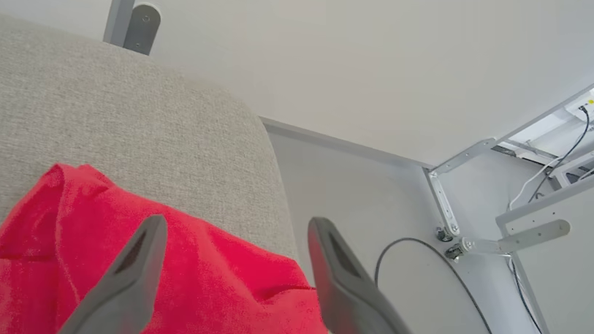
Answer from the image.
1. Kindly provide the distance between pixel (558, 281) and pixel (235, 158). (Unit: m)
0.640 meters.
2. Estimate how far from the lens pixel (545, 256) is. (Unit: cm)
70.4 centimeters.
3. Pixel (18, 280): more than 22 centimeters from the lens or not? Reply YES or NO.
NO.
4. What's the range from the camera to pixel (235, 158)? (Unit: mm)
331 millimeters.
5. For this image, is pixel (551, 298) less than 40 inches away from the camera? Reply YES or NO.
YES.
